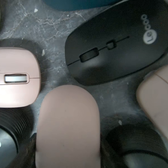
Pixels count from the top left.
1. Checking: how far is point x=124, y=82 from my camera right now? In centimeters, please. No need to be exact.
11 centimeters
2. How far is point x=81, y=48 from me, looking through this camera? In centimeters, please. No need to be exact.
9 centimeters
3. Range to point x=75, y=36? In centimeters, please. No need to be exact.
9 centimeters
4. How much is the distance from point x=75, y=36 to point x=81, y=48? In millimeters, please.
13 millimeters
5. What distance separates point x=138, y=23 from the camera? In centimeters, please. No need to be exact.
8 centimeters
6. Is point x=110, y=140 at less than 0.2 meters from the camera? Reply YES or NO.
YES
